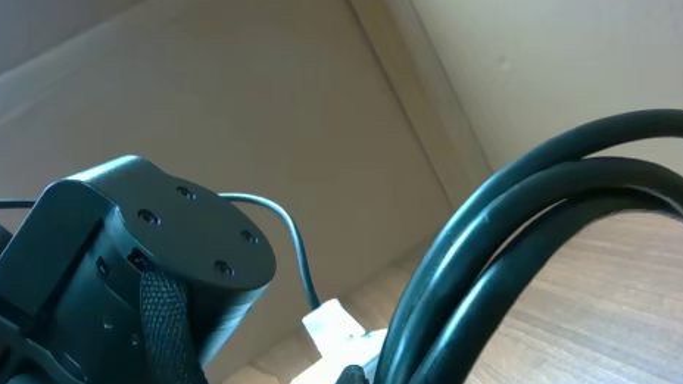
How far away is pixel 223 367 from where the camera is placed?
844mm

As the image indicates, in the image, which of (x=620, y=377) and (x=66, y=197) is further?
(x=620, y=377)

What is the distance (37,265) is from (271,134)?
0.701 metres

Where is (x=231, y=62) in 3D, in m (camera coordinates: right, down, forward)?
(-0.182, -0.217, 0.833)

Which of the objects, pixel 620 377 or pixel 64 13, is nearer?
pixel 620 377

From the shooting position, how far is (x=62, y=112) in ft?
2.604

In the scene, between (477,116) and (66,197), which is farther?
(477,116)

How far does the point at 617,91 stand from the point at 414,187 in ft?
1.342

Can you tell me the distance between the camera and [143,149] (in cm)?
81.7

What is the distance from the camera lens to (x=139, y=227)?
0.145m

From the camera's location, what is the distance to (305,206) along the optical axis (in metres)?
0.861

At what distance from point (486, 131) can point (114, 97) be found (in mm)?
639

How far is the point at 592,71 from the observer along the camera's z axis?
584mm

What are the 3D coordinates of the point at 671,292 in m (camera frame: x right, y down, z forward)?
(0.334, 0.101, 0.448)

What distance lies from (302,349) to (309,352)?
0.028 metres

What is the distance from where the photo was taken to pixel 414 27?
874 millimetres

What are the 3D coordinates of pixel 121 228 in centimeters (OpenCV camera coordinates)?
(-6.3, 1.1, 14.2)

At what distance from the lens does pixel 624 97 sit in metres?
0.561

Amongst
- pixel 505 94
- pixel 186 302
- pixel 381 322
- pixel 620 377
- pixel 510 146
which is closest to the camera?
pixel 186 302

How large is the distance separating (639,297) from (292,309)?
0.570 metres

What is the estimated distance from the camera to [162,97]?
816 mm

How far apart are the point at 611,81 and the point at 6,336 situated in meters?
0.626

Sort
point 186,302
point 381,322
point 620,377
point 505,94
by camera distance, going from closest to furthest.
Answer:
point 186,302 < point 620,377 < point 381,322 < point 505,94
